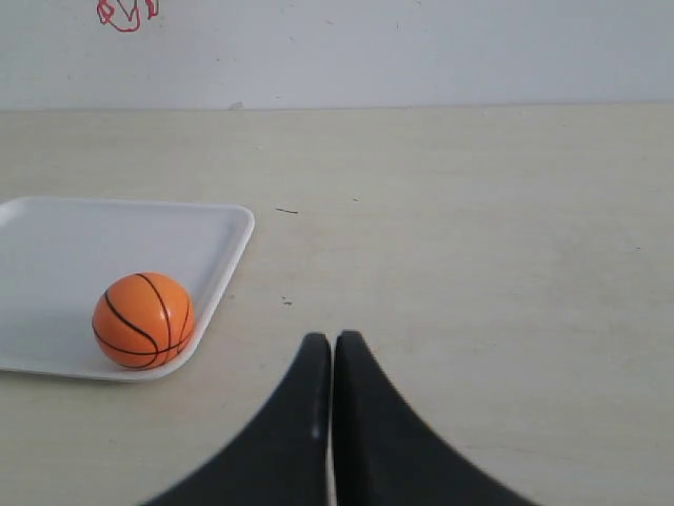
Operator: The spot at (454, 22) closer than 38 centimeters to the lens? True or false?
Robot: False.
Operator: Guess how far the spot at (270, 416) is from the lens. I need it in centimeters. Answer in a sentence.
Robot: Relative to the camera, the spot at (270, 416) sits at a depth of 8.1 centimeters.
Operator: dist the spot at (270, 416) to the spot at (586, 73), in centimeters? Answer in a sentence.
Robot: Measured in 3D, the distance from the spot at (270, 416) to the spot at (586, 73) is 64.8 centimeters.
Operator: closer one? the spot at (431, 316) / the spot at (472, 452)
Answer in a sentence.
Robot: Comparing the spot at (431, 316) and the spot at (472, 452), the smaller distance from the camera belongs to the spot at (472, 452).
Operator: Given the spot at (586, 73) and the spot at (358, 364), return the one farther from the camera. Answer in a sentence.
Robot: Measured from the camera, the farther of the spot at (586, 73) and the spot at (358, 364) is the spot at (586, 73).
Operator: For this image, determine the depth of the spot at (214, 307). I need it in centimeters. Answer in a sentence.
Robot: The distance between the lens and the spot at (214, 307) is 37.9 centimeters.
Operator: In three-dimensional space, how far apart are the spot at (472, 452) and the spot at (214, 307), in centimeters? Answer in a sentence.
Robot: In the real scene, the spot at (472, 452) and the spot at (214, 307) are separated by 20.0 centimeters, point to point.
